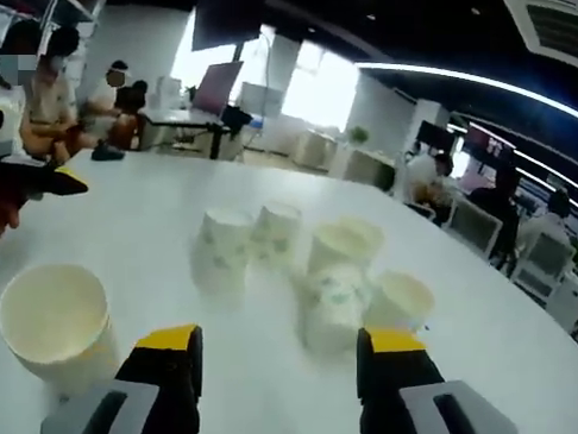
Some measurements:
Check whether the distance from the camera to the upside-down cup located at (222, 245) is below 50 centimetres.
Yes.

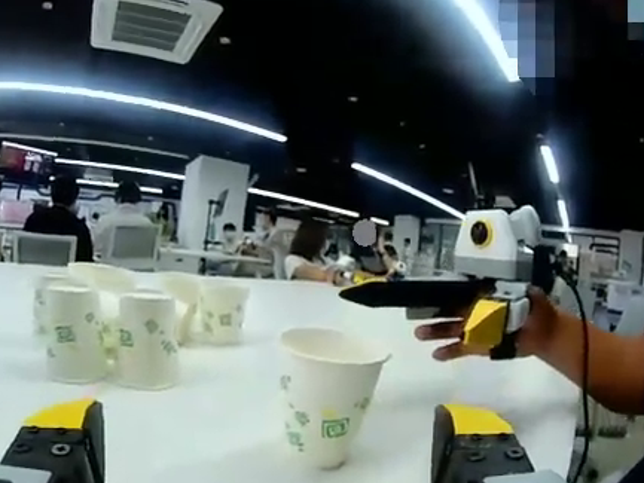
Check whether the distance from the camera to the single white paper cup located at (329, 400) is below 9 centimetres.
No.

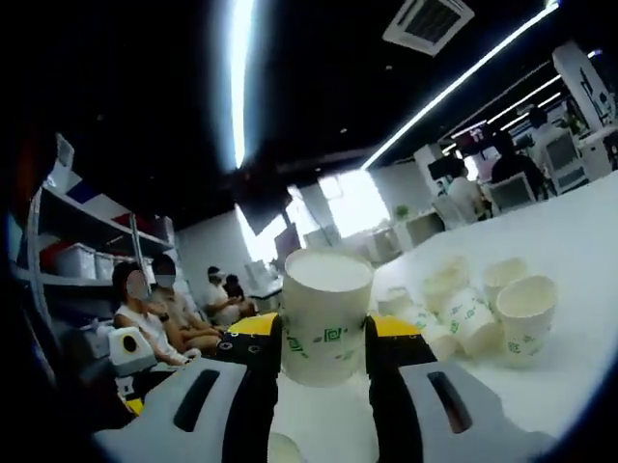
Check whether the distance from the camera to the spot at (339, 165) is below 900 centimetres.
Yes.

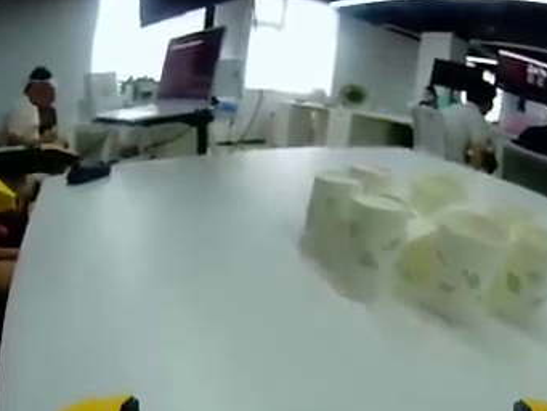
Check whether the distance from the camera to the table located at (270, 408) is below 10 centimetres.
No.

